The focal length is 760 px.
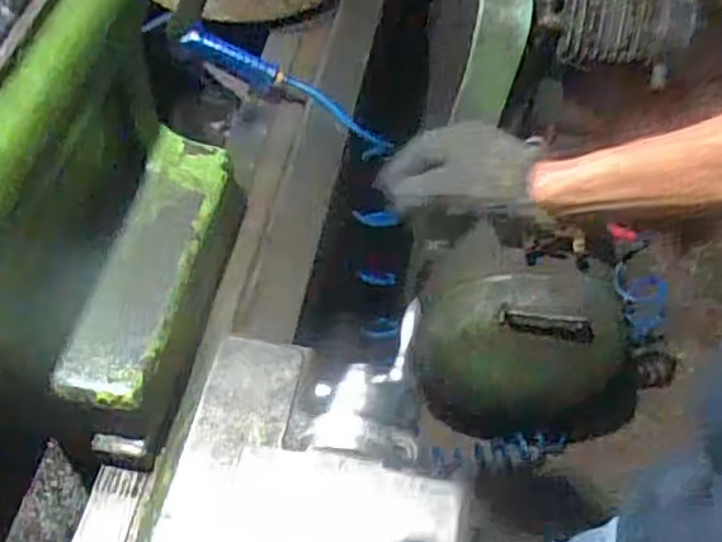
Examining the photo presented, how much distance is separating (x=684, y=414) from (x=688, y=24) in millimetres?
771

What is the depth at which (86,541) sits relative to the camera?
572 millimetres

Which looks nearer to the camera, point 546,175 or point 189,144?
point 546,175

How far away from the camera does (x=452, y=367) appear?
1.359 metres

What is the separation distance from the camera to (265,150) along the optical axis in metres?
0.949

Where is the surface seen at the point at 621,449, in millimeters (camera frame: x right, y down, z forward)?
(512, 360, 1515)

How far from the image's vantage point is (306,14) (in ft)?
3.394

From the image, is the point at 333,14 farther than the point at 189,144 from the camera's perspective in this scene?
Yes

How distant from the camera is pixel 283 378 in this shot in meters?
0.623

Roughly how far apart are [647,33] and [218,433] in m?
0.831

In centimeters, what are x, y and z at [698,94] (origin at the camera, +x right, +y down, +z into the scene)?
(47.8, -24.2, 118.0)

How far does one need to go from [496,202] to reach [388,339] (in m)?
0.560

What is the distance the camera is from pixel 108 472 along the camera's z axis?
2.023ft

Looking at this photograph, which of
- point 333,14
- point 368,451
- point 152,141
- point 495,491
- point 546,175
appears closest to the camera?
point 368,451

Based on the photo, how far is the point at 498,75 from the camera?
111.7 cm

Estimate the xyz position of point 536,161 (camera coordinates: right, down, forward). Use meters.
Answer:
(0.130, -0.078, 0.608)

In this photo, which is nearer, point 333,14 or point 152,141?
point 152,141

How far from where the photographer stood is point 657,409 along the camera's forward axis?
1561 millimetres

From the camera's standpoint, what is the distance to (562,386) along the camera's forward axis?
148.3cm

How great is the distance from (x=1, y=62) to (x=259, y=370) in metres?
0.288

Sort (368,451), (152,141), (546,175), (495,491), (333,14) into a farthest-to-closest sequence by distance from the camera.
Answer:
(495,491)
(333,14)
(152,141)
(546,175)
(368,451)

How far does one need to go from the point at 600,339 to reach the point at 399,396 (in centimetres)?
98.2

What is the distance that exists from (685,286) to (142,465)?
4.463ft
